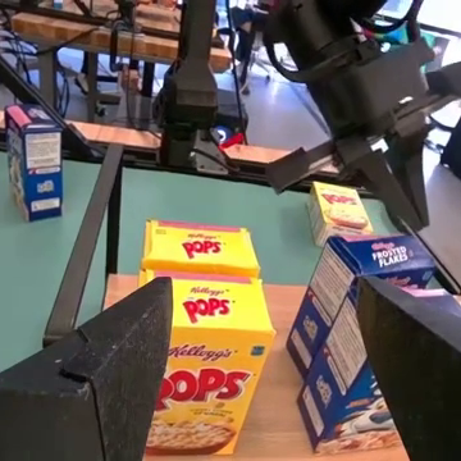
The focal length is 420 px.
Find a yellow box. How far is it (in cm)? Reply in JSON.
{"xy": [202, 249], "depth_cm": 25.6}
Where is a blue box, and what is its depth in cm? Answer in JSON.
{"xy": [342, 404], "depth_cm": 26.2}
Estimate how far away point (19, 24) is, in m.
1.492
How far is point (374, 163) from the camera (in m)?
0.315
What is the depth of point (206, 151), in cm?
71.3
